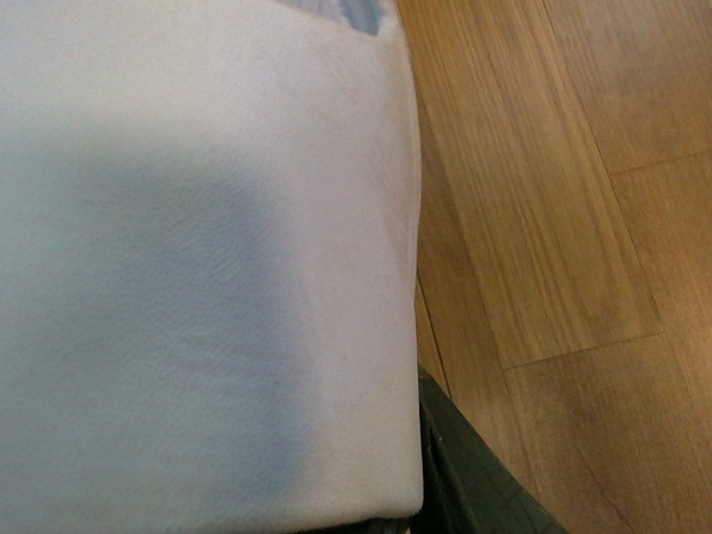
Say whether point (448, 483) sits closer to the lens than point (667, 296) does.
yes
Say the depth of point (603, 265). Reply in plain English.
Close to 307mm.
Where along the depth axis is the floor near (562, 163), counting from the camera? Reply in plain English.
Close to 322mm.
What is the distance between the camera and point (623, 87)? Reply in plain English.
That's 334mm.
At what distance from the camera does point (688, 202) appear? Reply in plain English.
It's about 314mm away.
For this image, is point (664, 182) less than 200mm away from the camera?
no
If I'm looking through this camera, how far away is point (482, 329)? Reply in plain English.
302mm or so.
